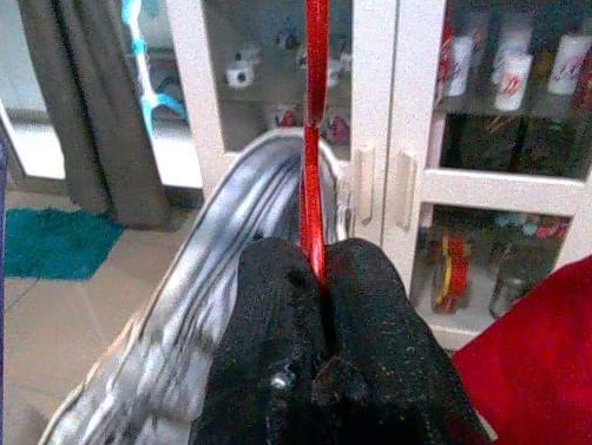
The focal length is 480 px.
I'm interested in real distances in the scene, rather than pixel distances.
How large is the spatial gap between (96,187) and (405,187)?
2.969 feet

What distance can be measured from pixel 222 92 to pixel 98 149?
58.5 cm

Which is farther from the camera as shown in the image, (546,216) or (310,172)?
(546,216)

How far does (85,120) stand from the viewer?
123.4 cm

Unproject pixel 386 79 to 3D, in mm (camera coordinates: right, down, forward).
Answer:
(134, -213, 718)

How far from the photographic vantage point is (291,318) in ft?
0.22

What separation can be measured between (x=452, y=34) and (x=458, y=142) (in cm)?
17.2

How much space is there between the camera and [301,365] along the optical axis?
62 mm

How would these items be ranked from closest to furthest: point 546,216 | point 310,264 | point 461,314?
point 310,264 → point 546,216 → point 461,314

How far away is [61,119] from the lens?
3.980 ft

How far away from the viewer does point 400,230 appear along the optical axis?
2.787ft

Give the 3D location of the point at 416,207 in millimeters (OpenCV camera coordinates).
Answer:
(204, -26, 815)

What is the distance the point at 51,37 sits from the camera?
1109 mm

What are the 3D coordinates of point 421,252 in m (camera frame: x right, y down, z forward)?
(0.260, 0.061, 0.999)

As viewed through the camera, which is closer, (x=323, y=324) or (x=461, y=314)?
(x=323, y=324)

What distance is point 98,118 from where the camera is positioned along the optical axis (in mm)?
1199

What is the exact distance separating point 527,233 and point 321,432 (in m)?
0.88

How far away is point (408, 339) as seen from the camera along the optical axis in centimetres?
6.5

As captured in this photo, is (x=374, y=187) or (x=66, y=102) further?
(x=66, y=102)

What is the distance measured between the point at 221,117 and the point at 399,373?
821mm

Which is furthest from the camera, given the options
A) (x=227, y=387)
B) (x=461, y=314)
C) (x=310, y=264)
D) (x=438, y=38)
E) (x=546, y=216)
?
(x=461, y=314)

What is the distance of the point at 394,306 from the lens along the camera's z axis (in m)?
0.07
